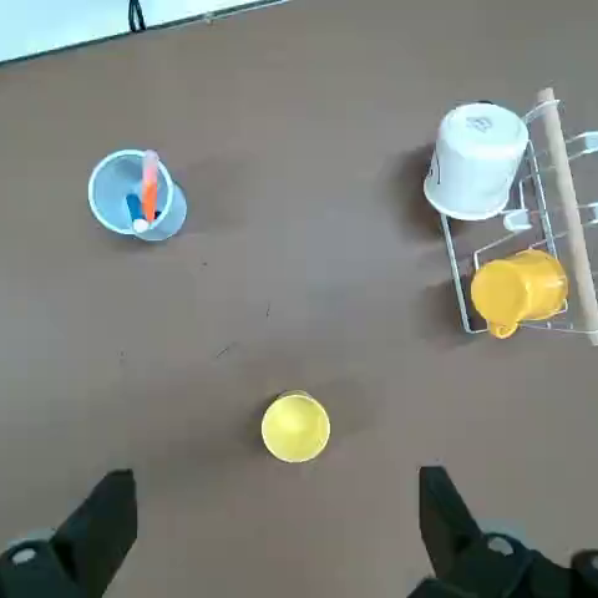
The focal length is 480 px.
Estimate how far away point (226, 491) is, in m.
0.621
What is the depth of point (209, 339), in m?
0.616
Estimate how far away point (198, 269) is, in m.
0.614
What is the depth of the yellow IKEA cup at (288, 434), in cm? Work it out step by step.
Actual span ~ 8.2 cm
Opposite edges: (270, 453), (319, 404)
Span in pixels = sqrt((319 - 270)**2 + (453 - 404)**2) = 69 px
Distance = focal length * actual span / span in pixels = 480 * 8.2 / 69 = 57.0 cm
